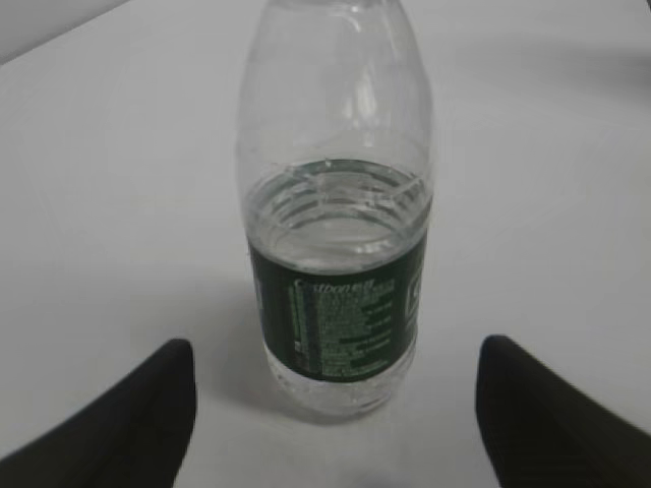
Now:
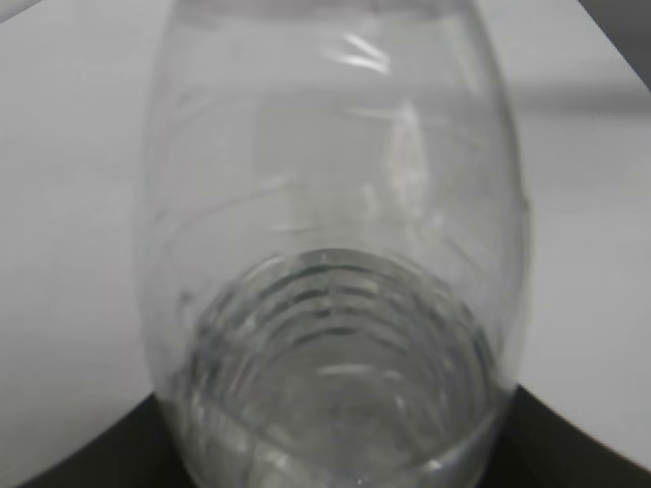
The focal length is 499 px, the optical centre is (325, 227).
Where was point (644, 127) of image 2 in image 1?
[645, 118]
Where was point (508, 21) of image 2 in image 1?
[556, 23]
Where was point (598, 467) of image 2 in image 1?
on the gripper
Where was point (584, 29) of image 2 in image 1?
[624, 36]
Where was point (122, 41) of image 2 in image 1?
[223, 17]
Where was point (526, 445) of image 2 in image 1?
on the gripper
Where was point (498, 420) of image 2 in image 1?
on the gripper
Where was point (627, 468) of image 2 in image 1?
on the gripper
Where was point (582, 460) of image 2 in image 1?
on the gripper
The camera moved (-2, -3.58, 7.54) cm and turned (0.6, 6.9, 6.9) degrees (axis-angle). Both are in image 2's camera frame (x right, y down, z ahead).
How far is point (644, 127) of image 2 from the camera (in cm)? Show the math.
Same point in image 1: (645, 118)
Lens distortion: small
With the camera's turn undone = (645, 118) rotated by (-0.6, -6.9, -6.9) degrees = (552, 99)
Parallax in x = 552 − 644 = -92 px
Pixels from centre = 552 − 325 = 227 px
Depth = (focal length × move right − pixels from centre × move ahead) ÷ parallax = (499 × (-2) − 227 × 7.54) ÷ (-92) = (-998 − 1711.58) ÷ (-92) = -2709.58 ÷ (-92) = 29.5 cm
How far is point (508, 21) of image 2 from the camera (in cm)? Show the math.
Same point in image 1: (556, 23)
Lens distortion: small
With the camera's turn undone = (556, 23) rotated by (-0.6, -6.9, -6.9) degrees = (462, 16)
Parallax in x = 462 − 508 = -46 px
Pixels from centre = 462 − 325 = 137 px
Depth = (focal length × move right − pixels from centre × move ahead) ÷ parallax = (499 × (-2) − 137 × 7.54) ÷ (-46) = (-998 − 1032.98) ÷ (-46) = -2030.98 ÷ (-46) = 44.2 cm
